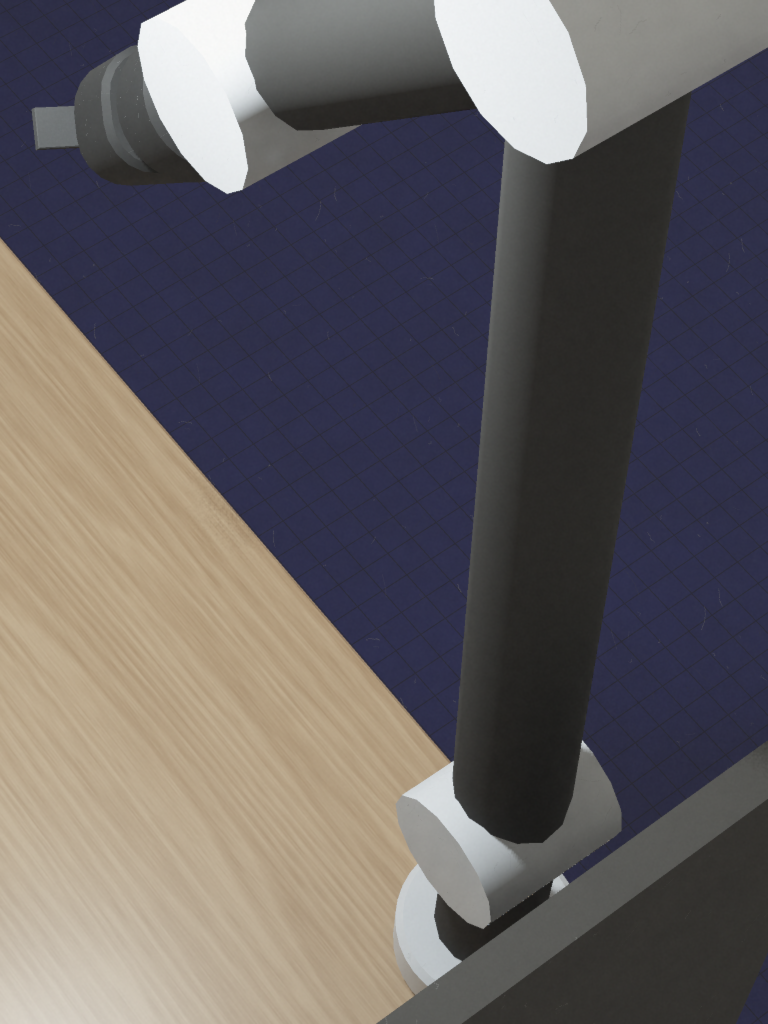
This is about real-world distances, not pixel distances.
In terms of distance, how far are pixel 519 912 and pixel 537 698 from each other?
231mm

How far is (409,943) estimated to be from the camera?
4.519ft

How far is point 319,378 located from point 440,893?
59.26 inches

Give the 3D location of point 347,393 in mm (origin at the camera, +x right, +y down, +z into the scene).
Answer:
(-40, -130, 2745)

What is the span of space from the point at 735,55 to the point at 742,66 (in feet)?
7.478

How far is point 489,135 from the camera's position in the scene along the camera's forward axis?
2950mm

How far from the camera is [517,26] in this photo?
2.545ft

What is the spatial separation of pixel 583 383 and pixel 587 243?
7.9 centimetres

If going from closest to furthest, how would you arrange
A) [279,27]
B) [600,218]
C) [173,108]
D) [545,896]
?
[600,218]
[279,27]
[173,108]
[545,896]

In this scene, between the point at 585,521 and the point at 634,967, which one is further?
the point at 634,967

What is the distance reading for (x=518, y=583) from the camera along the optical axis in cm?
104.2

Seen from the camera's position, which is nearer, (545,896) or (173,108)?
(173,108)

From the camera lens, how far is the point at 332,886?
1.431 m

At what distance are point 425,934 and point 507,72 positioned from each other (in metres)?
0.693

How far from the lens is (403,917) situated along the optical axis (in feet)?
4.545

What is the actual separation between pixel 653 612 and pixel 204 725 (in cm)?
119.6

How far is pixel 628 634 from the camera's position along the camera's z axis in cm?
259.8

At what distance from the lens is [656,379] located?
2.773m

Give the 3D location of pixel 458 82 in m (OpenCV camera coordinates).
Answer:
(0.025, -0.147, 0.858)

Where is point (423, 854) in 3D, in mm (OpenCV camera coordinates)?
(20, 175, 1282)

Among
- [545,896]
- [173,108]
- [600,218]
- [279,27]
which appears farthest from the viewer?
[545,896]

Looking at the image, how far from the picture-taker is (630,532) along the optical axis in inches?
104.91
